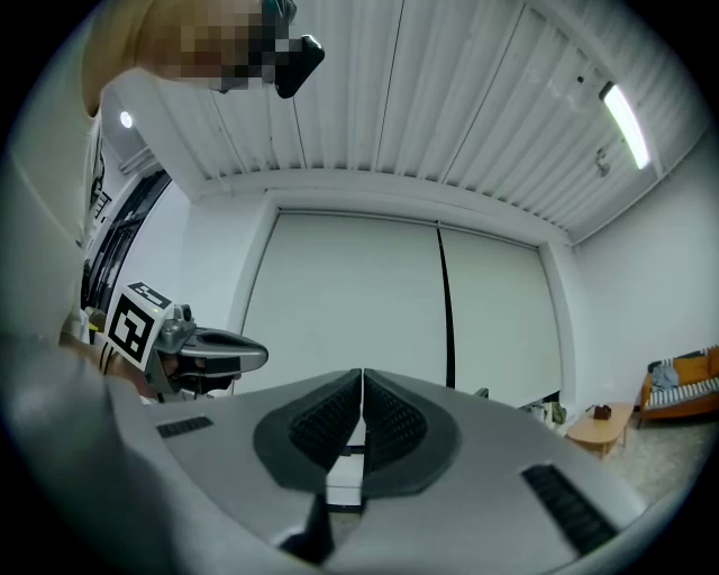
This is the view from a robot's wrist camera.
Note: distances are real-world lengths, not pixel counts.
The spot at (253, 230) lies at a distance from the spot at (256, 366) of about 1.67 m.
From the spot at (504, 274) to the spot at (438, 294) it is 1.02 m.
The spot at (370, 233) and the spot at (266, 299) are 1.20 m apart.
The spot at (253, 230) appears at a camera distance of 1.43 m.
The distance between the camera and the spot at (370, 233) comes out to 1.72 m.
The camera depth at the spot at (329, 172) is 1.61 m.
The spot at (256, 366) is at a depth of 0.19 m.
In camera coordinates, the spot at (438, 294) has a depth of 1.54 m.
